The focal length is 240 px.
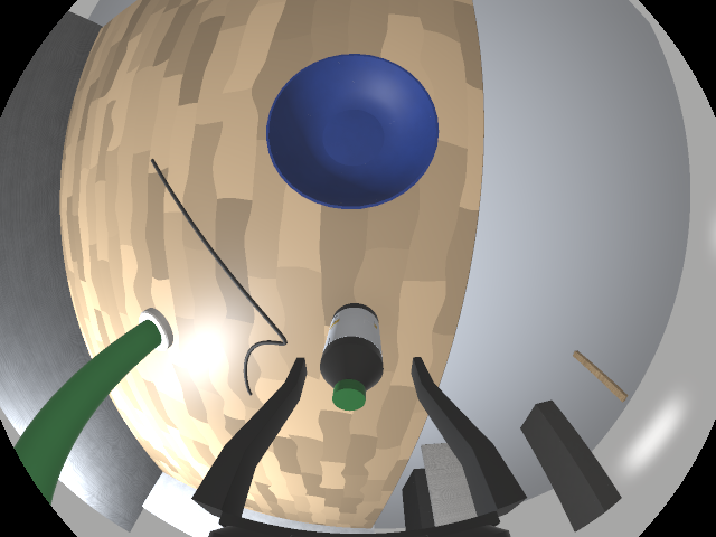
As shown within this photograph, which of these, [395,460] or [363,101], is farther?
[395,460]

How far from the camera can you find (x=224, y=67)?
242 mm

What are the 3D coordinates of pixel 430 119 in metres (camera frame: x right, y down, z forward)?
(0.079, -0.164, 0.222)

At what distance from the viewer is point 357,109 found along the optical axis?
26.0cm

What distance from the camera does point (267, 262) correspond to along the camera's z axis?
31.9 cm

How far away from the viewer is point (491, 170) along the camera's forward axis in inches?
40.36

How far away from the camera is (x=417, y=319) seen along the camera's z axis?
0.334 metres

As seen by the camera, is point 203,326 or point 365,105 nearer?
point 365,105

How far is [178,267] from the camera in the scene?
32.6cm

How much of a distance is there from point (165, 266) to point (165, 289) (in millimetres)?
43

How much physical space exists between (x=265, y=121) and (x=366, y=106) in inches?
5.36

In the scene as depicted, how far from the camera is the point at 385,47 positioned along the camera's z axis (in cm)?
23.6

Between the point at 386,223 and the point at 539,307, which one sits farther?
the point at 539,307

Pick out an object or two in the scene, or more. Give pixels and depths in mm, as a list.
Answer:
- bottle [352, 355]: 222 mm
- bowl [352, 131]: 269 mm

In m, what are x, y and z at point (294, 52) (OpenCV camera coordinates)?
(-0.090, -0.310, 0.239)

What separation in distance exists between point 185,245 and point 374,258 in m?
0.298

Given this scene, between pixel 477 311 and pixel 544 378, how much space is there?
102.2cm

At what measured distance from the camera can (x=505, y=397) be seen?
1396 mm
